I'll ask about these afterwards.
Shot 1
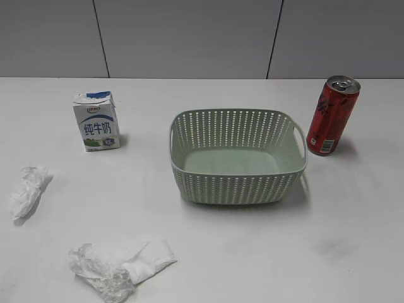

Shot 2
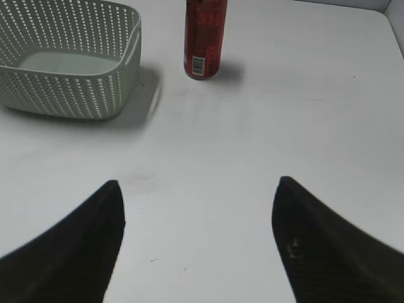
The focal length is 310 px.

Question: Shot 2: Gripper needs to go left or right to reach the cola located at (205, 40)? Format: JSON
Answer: {"answer": "right"}

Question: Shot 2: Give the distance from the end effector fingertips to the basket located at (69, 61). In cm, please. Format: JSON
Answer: {"answer_cm": 43.3}

